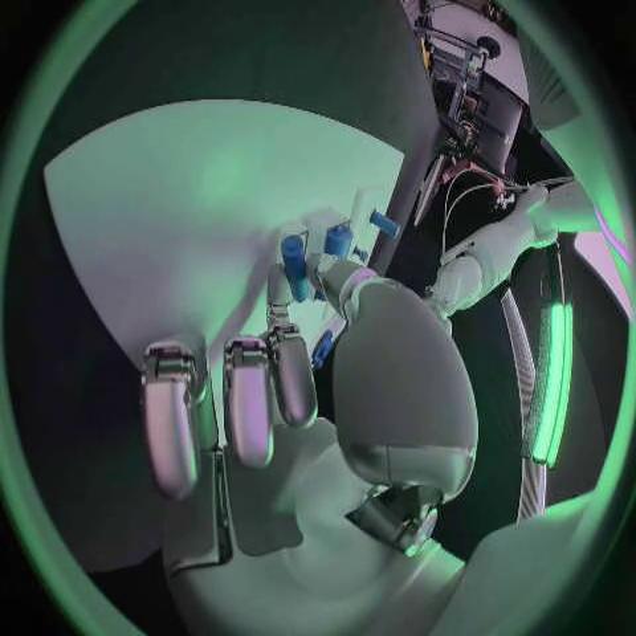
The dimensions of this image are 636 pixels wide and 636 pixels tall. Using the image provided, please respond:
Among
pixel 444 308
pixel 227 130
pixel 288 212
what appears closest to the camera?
pixel 227 130

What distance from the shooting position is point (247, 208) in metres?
0.09

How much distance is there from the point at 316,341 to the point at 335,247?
0.687ft

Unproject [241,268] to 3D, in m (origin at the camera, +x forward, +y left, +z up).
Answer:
(0.112, 0.049, 0.026)

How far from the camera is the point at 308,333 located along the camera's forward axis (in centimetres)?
27.3

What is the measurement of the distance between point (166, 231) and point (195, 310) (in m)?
0.04

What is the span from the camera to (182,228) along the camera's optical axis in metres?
0.07

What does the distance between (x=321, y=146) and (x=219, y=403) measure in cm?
20.4

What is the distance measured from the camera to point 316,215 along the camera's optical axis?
14.7 centimetres

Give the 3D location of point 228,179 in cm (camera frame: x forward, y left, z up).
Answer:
(7.5, 4.4, 5.6)

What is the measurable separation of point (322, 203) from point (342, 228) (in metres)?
0.03

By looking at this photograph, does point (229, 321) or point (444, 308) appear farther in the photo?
point (444, 308)

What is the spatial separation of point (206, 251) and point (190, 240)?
1.1cm

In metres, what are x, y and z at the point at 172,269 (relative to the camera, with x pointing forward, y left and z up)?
(0.072, 0.072, 0.019)

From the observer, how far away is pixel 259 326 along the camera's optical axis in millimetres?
158

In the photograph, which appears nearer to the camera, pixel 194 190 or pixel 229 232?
pixel 194 190

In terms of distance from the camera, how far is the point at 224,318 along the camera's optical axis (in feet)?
0.39

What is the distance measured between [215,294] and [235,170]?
6.1 centimetres

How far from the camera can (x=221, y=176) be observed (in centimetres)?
7.1

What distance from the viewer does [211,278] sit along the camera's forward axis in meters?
0.10

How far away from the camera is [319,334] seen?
33.6 centimetres

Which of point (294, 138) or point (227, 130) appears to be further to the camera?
point (294, 138)

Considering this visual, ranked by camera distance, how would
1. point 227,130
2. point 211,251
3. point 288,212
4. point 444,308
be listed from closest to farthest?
1. point 227,130
2. point 211,251
3. point 288,212
4. point 444,308
